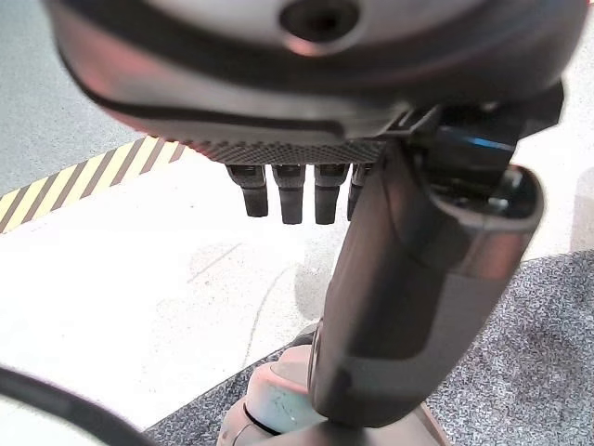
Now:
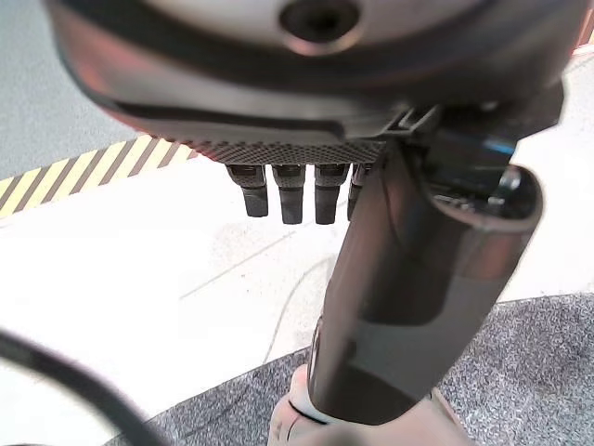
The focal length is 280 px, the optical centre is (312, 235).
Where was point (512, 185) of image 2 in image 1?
on the gripper
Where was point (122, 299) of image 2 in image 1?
[82, 321]
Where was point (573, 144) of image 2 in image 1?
hidden
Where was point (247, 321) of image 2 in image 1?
[216, 328]
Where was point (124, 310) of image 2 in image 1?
[84, 333]
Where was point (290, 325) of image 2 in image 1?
[262, 327]
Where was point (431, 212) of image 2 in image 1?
on the gripper
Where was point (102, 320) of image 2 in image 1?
[61, 346]
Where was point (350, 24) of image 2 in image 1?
on the gripper
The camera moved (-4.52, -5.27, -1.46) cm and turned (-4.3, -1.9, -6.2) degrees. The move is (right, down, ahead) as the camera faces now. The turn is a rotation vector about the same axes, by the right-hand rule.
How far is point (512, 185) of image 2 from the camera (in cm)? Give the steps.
Same point in image 1: it moves with the camera, so can't triangulate
Estimated depth ≈ 6.8 cm
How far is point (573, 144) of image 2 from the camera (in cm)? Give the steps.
Same point in image 1: hidden, so can't triangulate
Estimated depth ≈ 53.8 cm
